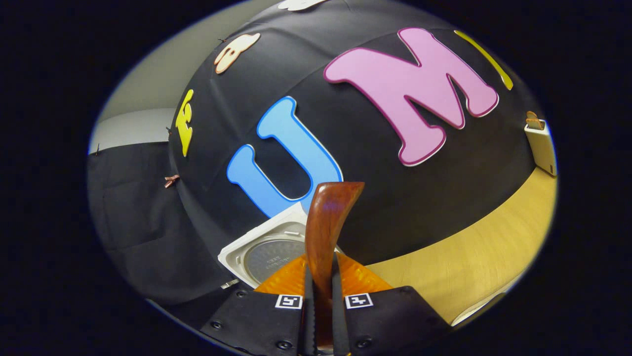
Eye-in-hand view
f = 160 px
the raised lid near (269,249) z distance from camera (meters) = 0.248
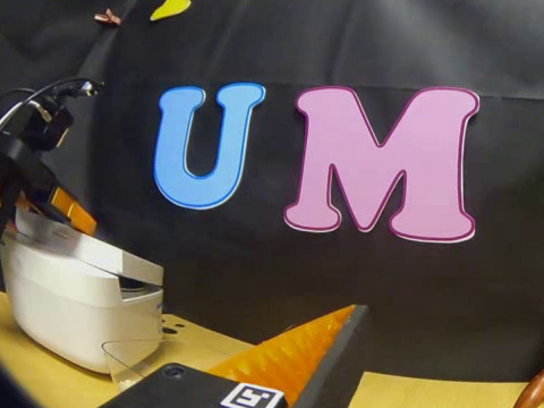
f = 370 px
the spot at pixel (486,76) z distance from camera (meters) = 0.541
